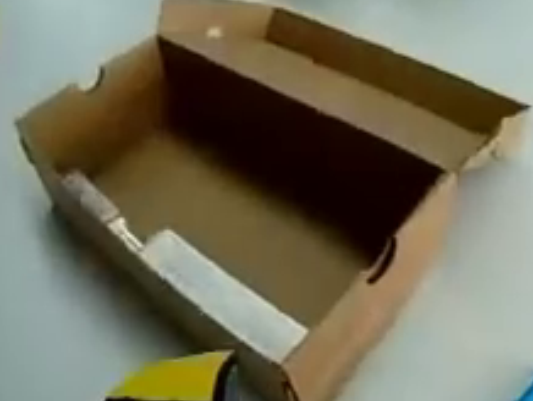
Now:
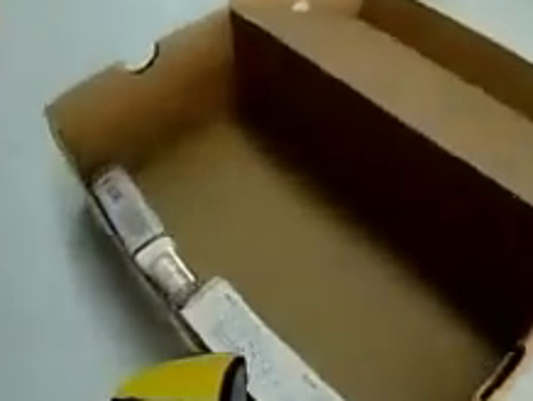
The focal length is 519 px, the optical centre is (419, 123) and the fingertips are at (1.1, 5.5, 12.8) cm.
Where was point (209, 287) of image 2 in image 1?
[160, 236]
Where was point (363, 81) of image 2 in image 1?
[267, 79]
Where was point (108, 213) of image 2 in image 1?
[78, 200]
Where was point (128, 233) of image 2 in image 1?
[96, 212]
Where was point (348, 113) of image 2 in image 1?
[264, 112]
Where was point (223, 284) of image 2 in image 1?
[171, 232]
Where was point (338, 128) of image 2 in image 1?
[252, 120]
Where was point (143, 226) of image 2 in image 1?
[105, 209]
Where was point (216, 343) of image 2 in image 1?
[169, 277]
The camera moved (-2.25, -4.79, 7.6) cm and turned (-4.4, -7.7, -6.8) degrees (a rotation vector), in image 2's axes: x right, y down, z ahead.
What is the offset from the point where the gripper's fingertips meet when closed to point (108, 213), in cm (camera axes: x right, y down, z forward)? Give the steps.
Same point in image 1: (78, 200)
Lens distortion: significant, but it mostly cancels in the depth
Corrected for the turn = (78, 200) rotated by (4.4, 7.7, 6.8) degrees = (168, 122)
Shift in y = 122 - 213 = -91 px
Pixels from centre = 122 - 123 = -1 px
Depth = (focal length * move down - pixels from centre * move ahead) / shift = (519 * (-4.79) - (-1) * 7.6) / (-91) = (-2486.01 - (-7.6)) / (-91) = -2478.41 / (-91) = 27.2 cm
Right of the camera ≈ -18.9 cm
Down from the camera ≈ 5.6 cm
From the fingertips = (right, down, depth) - fingertips = (-18.9, 5.6, 27.2) - (1.1, 5.5, 12.8) = (-20.0, 0.1, 14.4) cm
Would the fingertips close on that exact spot? no
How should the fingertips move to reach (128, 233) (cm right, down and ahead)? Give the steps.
Same point in image 1: (96, 212)
Lens distortion: significant, but it mostly cancels in the depth
Corrected for the turn = (96, 212) rotated by (4.4, 7.7, 6.8) degrees = (182, 135)
Shift in y = 135 - 233 = -98 px
Pixels from centre = 135 - 123 = 12 px
Depth = (focal length * move down - pixels from centre * move ahead) / shift = (519 * (-4.79) - 12 * 7.6) / (-98) = (-2486.01 - 91.2) / (-98) = -2577.21 / (-98) = 26.3 cm
Right of the camera ≈ -17.0 cm
Down from the camera ≈ 6.4 cm
From the fingertips = (right, down, depth) - fingertips = (-17.0, 6.4, 26.3) - (1.1, 5.5, 12.8) = (-18.1, 0.9, 13.5) cm
Would the fingertips close on that exact spot? no
